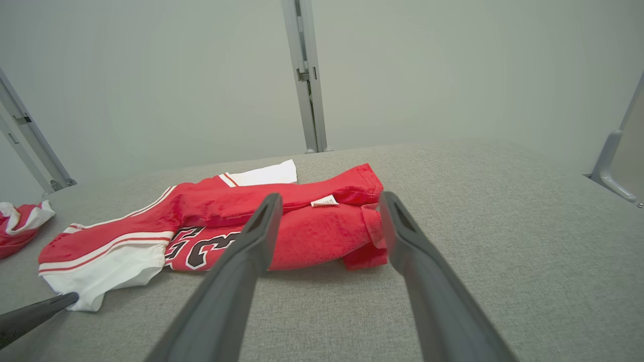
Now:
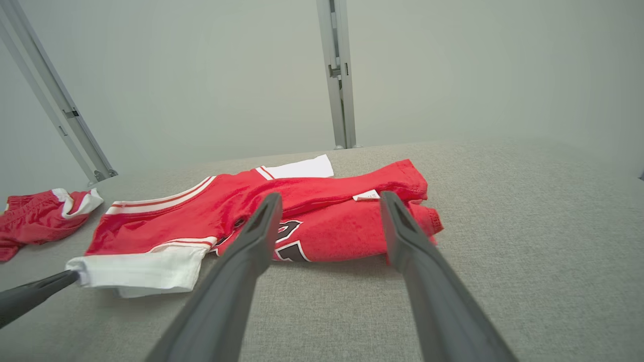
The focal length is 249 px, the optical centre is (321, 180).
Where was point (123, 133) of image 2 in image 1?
[80, 139]
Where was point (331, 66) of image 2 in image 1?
[299, 70]
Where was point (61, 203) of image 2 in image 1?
[6, 218]
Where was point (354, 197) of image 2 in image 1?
[312, 203]
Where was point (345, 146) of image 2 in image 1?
[316, 149]
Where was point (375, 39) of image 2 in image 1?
[342, 44]
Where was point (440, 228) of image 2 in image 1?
hidden
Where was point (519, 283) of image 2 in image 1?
[469, 282]
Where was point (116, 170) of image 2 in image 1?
[74, 179]
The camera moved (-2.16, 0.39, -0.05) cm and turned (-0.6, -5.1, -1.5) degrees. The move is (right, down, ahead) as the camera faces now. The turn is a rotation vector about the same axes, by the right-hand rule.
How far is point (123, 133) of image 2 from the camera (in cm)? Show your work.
Match in image 1: (80, 139)
Lens distortion: too large to triangulate
Depth by eye ≈ 95.6 cm
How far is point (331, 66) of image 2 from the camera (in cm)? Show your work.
Match in image 1: (299, 70)
Lens distortion: small
Without the rotation = (299, 70) rotated by (0.6, 5.1, 1.5) degrees = (324, 67)
Parallax in x = 324 - 331 = -7 px, too small to triangulate
Depth by eye ≈ 75.3 cm
